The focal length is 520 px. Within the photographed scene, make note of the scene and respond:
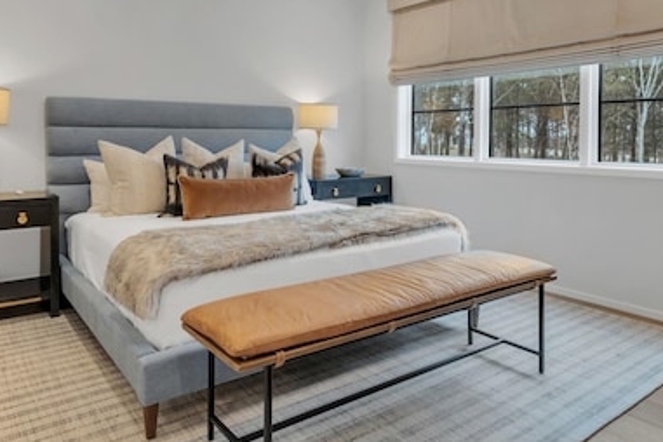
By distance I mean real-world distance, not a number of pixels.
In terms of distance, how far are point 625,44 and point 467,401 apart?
255 cm

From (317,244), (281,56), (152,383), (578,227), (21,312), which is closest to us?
(152,383)

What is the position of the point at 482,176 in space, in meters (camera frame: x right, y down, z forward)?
(1.28, -0.39, 4.53)

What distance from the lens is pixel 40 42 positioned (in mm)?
3524

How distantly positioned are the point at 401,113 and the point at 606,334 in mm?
2760

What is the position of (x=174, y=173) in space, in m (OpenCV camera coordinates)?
(-1.05, -0.32, 3.40)

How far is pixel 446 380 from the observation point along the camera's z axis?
2.68 m

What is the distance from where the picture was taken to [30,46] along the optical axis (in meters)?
3.49

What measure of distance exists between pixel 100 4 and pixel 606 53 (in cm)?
364

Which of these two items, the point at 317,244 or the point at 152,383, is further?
the point at 317,244

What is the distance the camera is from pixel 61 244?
3608 millimetres

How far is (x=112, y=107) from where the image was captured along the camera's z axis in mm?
3799

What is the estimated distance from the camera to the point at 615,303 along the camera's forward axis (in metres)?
3.79

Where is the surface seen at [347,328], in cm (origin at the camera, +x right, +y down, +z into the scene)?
(5, 38, 193)

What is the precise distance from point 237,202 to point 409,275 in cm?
137

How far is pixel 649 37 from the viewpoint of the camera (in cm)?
333

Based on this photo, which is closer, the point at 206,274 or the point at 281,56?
the point at 206,274

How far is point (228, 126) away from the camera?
4.41 metres

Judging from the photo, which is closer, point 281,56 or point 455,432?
point 455,432

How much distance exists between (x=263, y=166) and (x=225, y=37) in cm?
139

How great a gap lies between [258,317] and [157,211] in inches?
74.4

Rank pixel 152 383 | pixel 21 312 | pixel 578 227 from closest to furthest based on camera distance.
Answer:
1. pixel 152 383
2. pixel 21 312
3. pixel 578 227

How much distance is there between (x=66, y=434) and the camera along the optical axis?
2.11 meters
